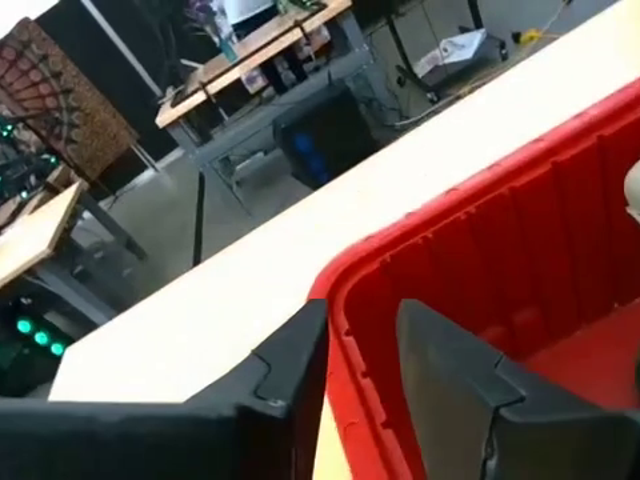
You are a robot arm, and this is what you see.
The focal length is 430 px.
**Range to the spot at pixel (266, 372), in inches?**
About 2.7 inches.

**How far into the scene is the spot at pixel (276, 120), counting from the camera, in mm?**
About 2614 millimetres.

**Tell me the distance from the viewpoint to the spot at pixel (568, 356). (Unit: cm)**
About 36.5 centimetres.

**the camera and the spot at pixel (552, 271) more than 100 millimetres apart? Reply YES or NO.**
YES.

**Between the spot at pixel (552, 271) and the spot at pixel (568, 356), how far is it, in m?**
About 0.091 metres.

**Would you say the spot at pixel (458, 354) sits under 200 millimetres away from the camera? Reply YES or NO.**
YES.

